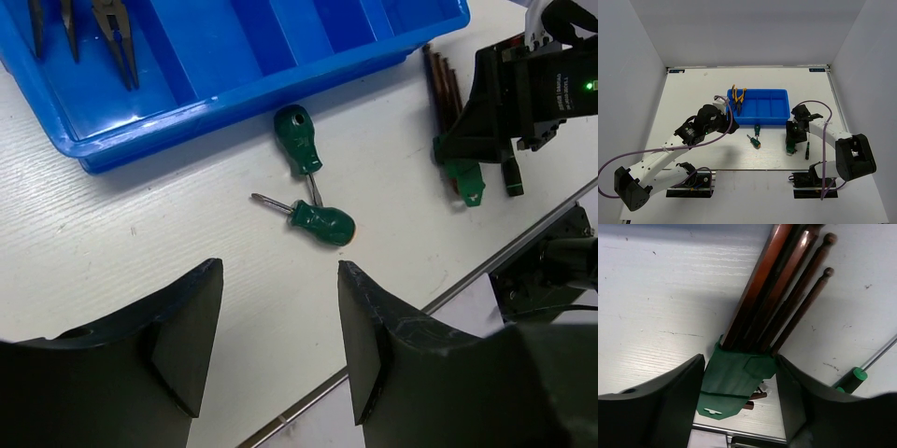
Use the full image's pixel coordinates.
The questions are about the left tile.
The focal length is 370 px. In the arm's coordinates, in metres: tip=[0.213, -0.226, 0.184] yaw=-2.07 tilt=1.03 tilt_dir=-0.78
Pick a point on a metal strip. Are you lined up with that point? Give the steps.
Metal strip: pixel (465, 282)
Going straight down, the gripper lands at: (198, 262)
Offset right in the image: about 0.306 m
Offset up in the image: about -0.024 m
Image right, in the arm's axes = (cos(yaw), sin(yaw)) = (cos(-2.07), sin(-2.07)) = (-0.479, -0.878)
Image up, in the arm's axes = (-sin(yaw), cos(yaw)) = (0.878, -0.479)
Move = offset right * image right + offset up * image up = 0.306 * (-0.479, -0.878) + (-0.024) * (0.878, -0.479) = (-0.168, -0.257) m
Goal = tip + move = (0.213, -0.226) + (-0.168, -0.257) = (0.045, -0.483) m
Length of the move = sqrt((-0.168)^2 + (-0.257)^2) = 0.307 m
Lined up (within 0.02 m)? 0.307 >= 0.02, so no
